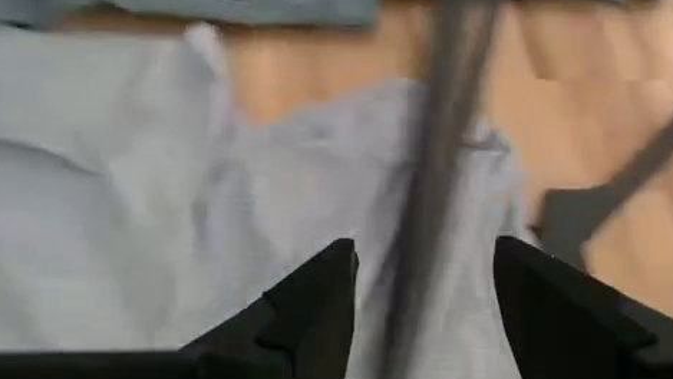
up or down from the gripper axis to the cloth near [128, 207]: down
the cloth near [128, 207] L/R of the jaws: left
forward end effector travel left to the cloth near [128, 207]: 18 centimeters
